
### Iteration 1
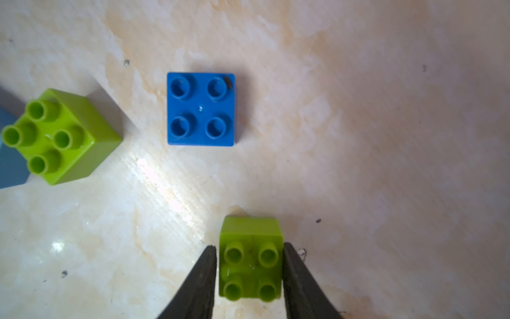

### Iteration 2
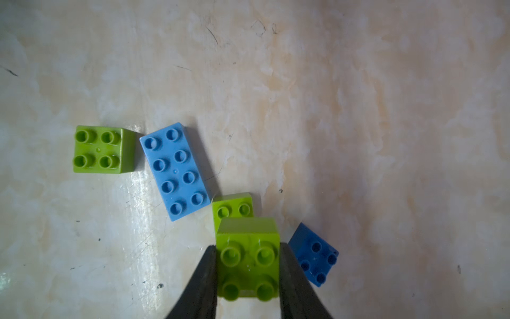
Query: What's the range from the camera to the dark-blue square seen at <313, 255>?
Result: approximately 14.5 cm
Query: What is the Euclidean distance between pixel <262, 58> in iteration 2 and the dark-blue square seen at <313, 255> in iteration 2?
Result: approximately 16.6 cm
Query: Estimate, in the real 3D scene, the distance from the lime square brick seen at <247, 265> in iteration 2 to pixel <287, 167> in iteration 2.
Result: approximately 9.5 cm
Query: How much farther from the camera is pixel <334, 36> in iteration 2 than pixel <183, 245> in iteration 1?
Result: 6.9 cm
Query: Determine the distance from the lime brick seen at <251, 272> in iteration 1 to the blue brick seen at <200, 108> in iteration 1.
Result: approximately 7.7 cm
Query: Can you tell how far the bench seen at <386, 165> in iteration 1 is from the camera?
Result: approximately 10.4 cm
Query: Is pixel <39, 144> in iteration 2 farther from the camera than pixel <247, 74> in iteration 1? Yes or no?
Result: yes
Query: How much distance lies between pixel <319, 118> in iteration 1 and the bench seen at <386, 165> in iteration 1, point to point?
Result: approximately 4.7 cm
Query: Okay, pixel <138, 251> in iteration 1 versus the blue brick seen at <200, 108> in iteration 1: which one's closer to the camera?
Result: the blue brick seen at <200, 108> in iteration 1
